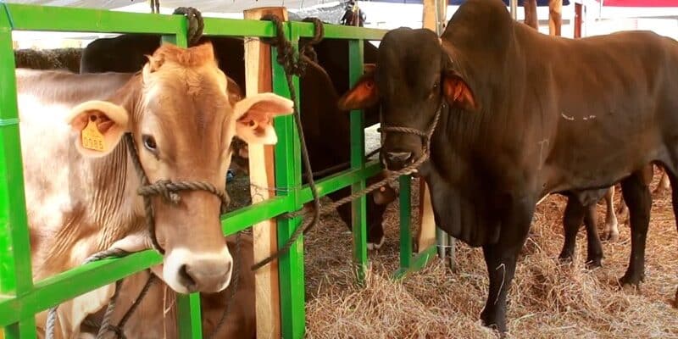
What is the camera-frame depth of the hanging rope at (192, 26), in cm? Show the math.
Edges: (179, 7), (197, 43)
True size across the view ≈ 12.1 cm
Size in the image = √((197 − 179)² + (43 − 7)²) = 40 px
Focal length ≈ 690 px
Distance = focal length × true size ÷ size in the image = 690 × 12.1 ÷ 40 = 208.7 cm
